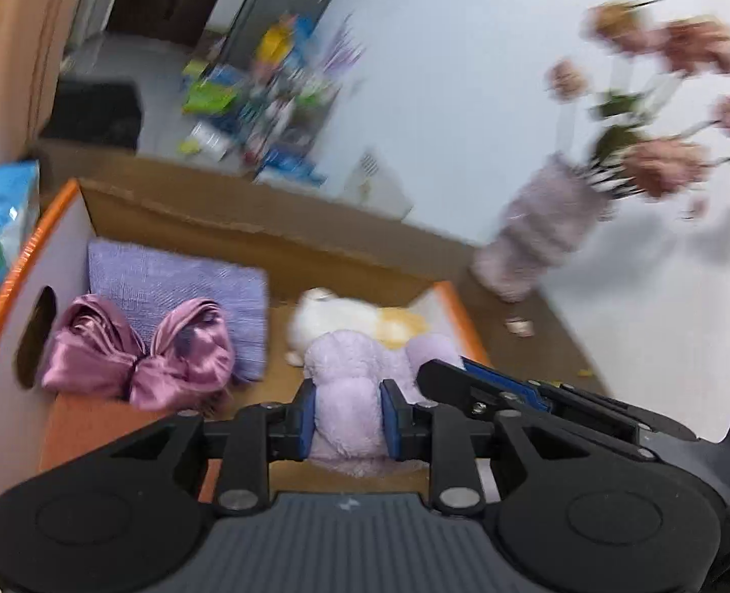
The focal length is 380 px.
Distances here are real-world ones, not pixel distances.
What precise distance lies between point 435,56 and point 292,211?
1.087 meters

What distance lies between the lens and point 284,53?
196.4cm

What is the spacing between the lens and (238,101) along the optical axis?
85.30 inches

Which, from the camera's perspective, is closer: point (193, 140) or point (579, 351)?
point (579, 351)

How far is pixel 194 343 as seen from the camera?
0.193m

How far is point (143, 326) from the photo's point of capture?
0.212 m

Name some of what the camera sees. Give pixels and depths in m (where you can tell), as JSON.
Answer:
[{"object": "ribbed tan hard-shell suitcase", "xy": [7, 54]}, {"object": "folded purple cloth", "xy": [180, 292]}, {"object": "lilac plush", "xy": [353, 394], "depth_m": 0.137}, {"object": "satin bow", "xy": [144, 358], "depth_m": 0.187}, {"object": "white-and-tan plush", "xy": [353, 320]}]

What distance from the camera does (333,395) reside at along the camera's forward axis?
0.136 metres

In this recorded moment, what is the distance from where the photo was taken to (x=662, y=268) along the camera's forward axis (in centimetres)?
53.7

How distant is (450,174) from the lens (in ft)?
3.470

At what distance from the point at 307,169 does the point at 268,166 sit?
20.7 cm

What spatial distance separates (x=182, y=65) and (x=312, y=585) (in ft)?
13.073

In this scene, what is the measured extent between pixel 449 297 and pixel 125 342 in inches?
10.77

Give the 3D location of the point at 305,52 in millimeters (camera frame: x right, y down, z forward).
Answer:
(-335, -1435, 1877)

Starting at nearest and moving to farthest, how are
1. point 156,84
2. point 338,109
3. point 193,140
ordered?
point 338,109, point 193,140, point 156,84

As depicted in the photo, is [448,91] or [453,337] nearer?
[453,337]

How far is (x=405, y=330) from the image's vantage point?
300 millimetres

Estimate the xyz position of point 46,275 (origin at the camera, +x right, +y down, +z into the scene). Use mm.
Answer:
(-189, -12, 167)
